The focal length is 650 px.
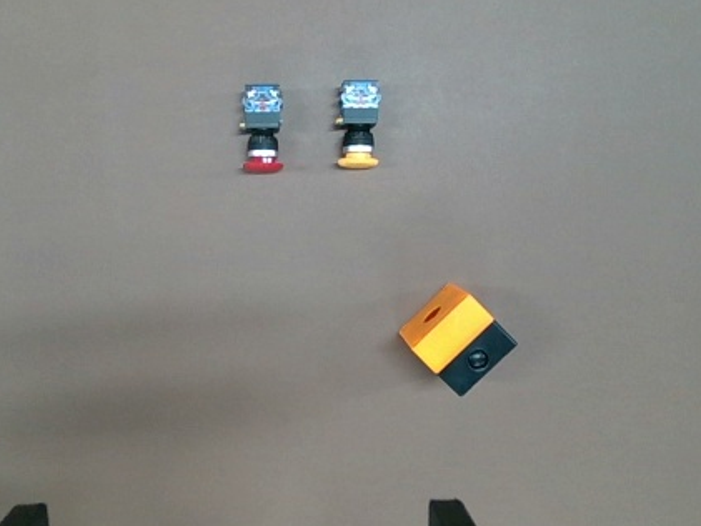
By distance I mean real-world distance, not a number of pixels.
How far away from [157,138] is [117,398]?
0.870 feet

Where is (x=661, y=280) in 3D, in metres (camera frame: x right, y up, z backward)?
(0.307, -0.018, -0.672)

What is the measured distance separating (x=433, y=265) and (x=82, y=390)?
377 mm

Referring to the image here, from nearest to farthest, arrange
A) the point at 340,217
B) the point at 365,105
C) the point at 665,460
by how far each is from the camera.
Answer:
1. the point at 365,105
2. the point at 340,217
3. the point at 665,460

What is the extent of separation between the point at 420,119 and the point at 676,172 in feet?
0.838

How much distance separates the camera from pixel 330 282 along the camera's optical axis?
64.1 cm

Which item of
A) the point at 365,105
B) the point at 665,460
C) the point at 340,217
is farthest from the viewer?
the point at 665,460

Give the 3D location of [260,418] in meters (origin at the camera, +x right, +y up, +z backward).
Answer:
(-0.093, -0.160, -0.653)

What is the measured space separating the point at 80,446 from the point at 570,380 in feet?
1.666

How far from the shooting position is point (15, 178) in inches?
23.59

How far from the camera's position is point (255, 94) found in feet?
1.919

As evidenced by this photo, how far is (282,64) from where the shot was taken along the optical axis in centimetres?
61.0

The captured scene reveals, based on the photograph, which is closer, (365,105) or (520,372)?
(365,105)

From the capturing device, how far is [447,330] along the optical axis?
0.581m

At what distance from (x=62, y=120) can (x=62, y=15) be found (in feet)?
0.318

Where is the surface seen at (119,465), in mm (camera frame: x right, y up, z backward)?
(-241, -211, -644)

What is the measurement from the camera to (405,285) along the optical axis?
649 mm

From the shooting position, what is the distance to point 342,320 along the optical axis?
2.124 feet

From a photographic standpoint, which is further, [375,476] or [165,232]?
[375,476]

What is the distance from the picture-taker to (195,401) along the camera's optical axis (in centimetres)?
64.4

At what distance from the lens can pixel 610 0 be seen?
0.632m

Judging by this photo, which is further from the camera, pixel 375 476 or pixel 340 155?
pixel 375 476

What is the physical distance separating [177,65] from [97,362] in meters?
0.304
